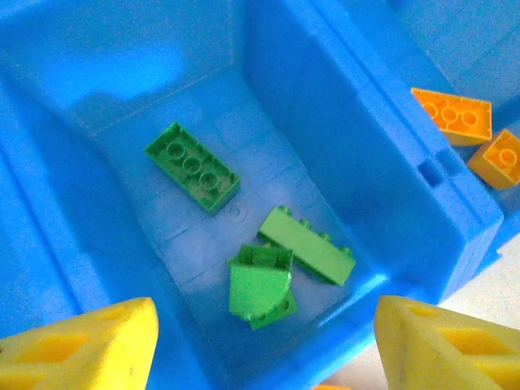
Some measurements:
The off-center distance of the tray @ (341, 146) from the gripper centerline is 0.044 m right.
The gripper's remaining advance to be level with the tray @ (341, 146) is 0.106 m.
In the gripper frame, the vertical correction needed to align with the tray @ (341, 146) is 0.018 m up.
